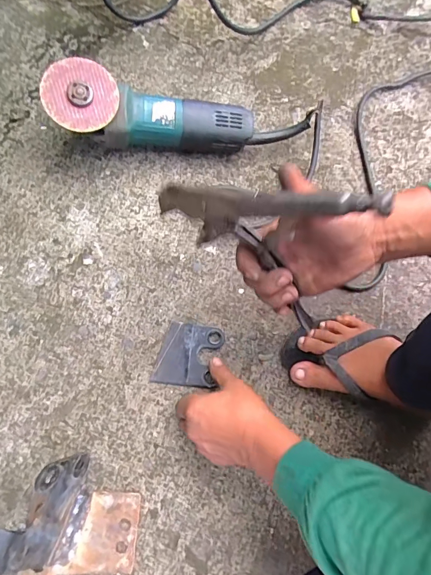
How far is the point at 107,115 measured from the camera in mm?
485

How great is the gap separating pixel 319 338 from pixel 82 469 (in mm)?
338

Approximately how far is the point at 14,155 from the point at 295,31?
1.675 feet

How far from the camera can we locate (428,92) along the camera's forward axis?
684mm

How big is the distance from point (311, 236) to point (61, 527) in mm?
427

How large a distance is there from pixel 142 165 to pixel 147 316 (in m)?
0.222

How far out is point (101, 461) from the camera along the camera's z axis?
48.9 cm

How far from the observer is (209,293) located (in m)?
0.551

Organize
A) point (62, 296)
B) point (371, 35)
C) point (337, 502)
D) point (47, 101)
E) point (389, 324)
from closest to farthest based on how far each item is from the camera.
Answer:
1. point (337, 502)
2. point (47, 101)
3. point (62, 296)
4. point (389, 324)
5. point (371, 35)

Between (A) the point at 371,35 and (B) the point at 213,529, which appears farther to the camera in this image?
(A) the point at 371,35

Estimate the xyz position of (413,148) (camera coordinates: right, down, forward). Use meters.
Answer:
(0.333, -0.234, 0.656)

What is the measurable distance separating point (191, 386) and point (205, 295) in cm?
12.6

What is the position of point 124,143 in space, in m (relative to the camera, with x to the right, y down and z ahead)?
(-0.125, -0.198, 0.537)

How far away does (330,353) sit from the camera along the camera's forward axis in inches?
20.46

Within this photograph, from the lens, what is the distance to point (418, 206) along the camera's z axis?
35.6cm

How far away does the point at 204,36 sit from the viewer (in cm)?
64.1

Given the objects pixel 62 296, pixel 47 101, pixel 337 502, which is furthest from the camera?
pixel 62 296

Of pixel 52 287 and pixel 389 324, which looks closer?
pixel 52 287

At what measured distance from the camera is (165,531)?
484mm

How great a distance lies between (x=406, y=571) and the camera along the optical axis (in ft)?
0.887

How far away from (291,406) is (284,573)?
0.207m

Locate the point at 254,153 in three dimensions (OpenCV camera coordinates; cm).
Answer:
(6.0, -20.7, 60.3)
